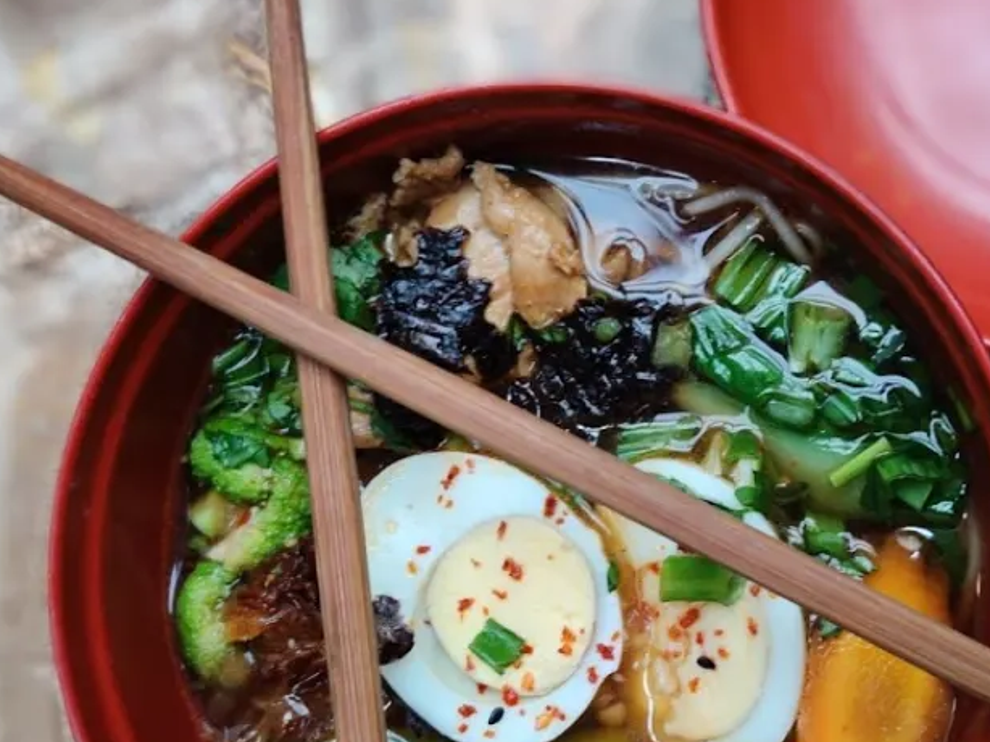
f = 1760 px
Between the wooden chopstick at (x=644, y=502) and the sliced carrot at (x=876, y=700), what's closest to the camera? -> wooden chopstick
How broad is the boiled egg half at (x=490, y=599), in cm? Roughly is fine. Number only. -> 4
